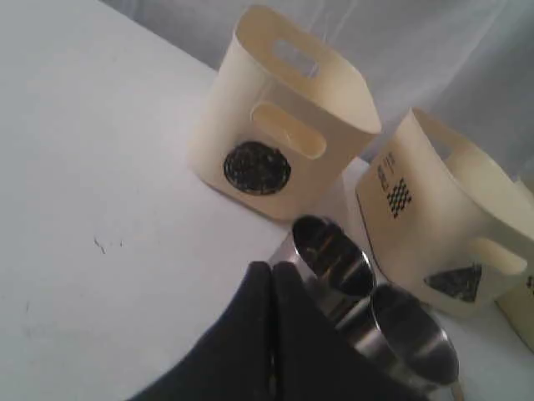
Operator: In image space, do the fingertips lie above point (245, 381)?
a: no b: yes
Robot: b
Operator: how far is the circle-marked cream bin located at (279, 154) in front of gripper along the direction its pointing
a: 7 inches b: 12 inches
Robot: b
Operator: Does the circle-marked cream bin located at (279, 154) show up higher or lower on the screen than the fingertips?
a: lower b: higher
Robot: b
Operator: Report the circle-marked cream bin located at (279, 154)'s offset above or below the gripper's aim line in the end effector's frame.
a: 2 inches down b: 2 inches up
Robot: a
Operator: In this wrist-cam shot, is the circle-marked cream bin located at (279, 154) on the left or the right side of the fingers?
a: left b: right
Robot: b
